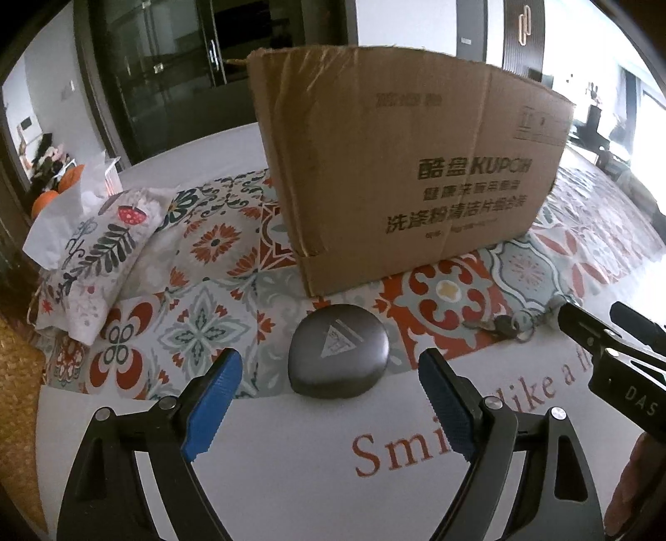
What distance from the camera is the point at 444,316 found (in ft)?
0.53

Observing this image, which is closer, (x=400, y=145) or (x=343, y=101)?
(x=343, y=101)

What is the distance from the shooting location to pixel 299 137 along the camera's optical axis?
0.289 feet

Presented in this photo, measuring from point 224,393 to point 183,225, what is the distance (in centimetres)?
23.4

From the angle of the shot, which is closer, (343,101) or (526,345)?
(343,101)

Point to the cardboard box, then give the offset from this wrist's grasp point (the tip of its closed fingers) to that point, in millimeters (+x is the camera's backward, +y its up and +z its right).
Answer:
(408,167), offset (18, 92, 39)

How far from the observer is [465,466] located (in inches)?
3.98

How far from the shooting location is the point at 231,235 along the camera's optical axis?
0.23 meters

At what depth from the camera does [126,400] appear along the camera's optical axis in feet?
0.44

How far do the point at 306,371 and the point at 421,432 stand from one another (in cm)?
7.4

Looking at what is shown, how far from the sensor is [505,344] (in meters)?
0.14

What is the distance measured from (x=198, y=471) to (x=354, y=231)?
172mm

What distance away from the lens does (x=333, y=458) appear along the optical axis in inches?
4.51

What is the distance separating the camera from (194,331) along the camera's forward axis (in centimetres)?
17.0

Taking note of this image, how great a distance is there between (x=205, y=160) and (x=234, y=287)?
0.32 meters

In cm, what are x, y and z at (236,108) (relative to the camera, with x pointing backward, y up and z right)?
(-50.2, 43.8, -23.6)

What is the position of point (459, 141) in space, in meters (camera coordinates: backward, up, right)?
(-0.105, 0.073, 0.066)

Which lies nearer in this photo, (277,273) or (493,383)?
(493,383)
